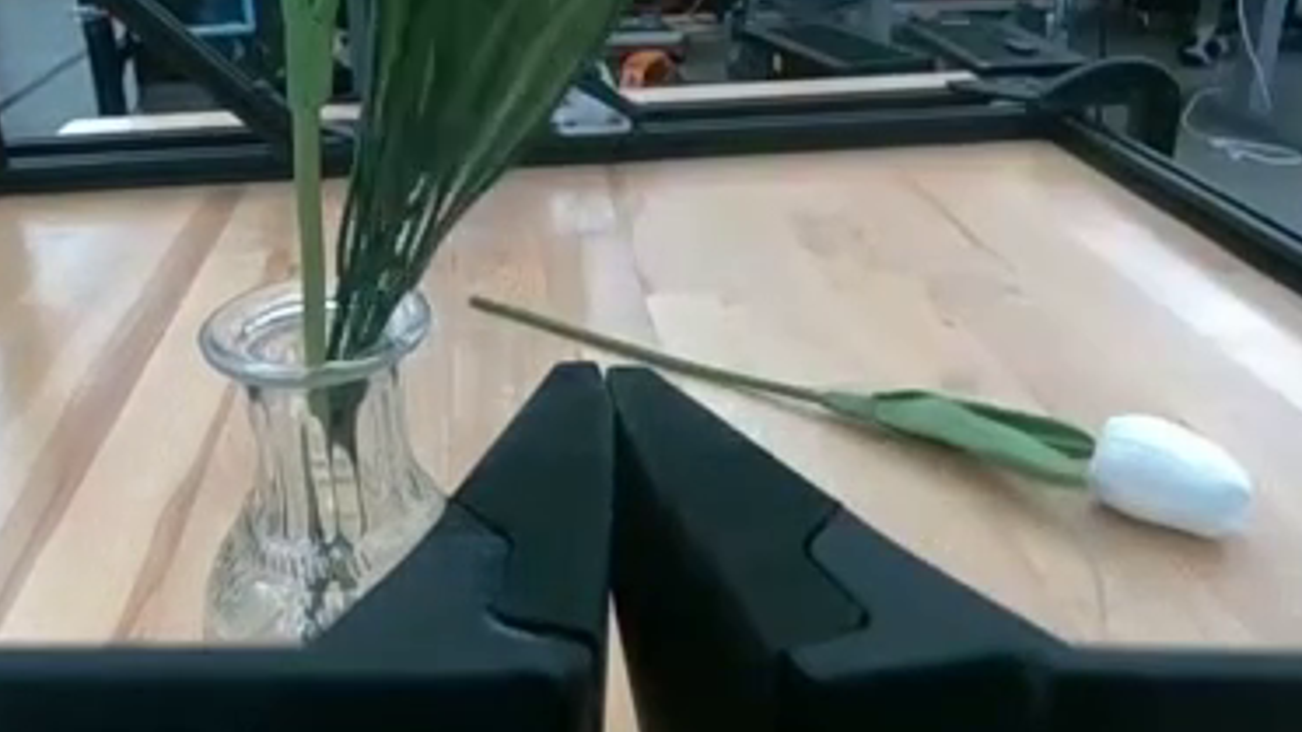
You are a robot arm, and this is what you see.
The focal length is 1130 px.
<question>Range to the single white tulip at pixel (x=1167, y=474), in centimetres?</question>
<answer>Approximately 36.4 cm.</answer>
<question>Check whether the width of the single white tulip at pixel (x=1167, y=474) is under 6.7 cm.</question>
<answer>Yes.</answer>
